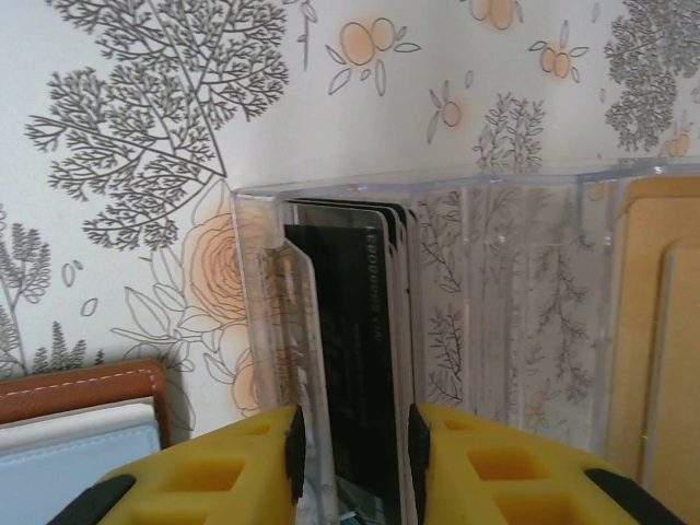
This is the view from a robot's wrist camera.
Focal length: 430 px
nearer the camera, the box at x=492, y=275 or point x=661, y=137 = The box at x=492, y=275.
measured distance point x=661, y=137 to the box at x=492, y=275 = 119 millimetres.
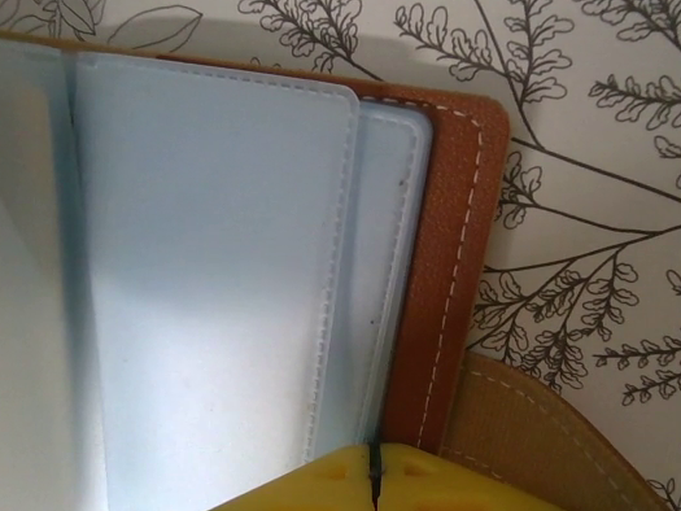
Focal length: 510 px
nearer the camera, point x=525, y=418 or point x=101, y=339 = Point x=525, y=418.
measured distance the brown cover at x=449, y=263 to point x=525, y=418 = 29 millimetres.
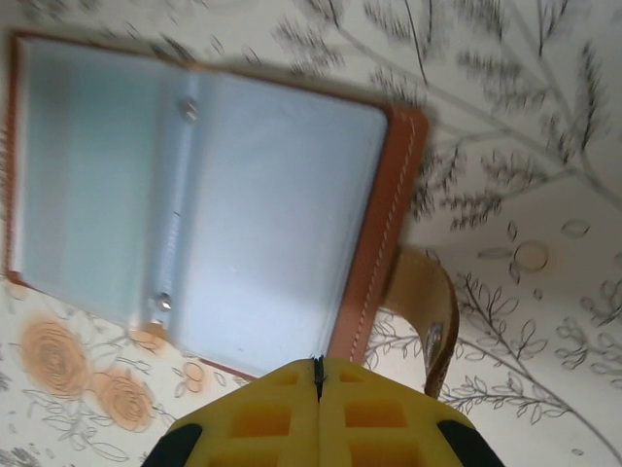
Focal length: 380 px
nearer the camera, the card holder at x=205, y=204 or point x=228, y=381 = The card holder at x=205, y=204.
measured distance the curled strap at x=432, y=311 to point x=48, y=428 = 197 millimetres.
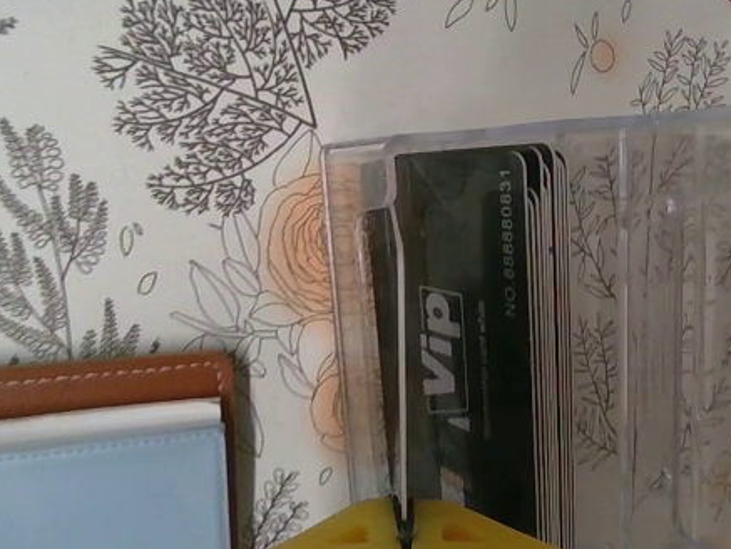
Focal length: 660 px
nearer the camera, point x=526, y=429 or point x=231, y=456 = Point x=526, y=429.
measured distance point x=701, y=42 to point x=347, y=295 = 129 millimetres.
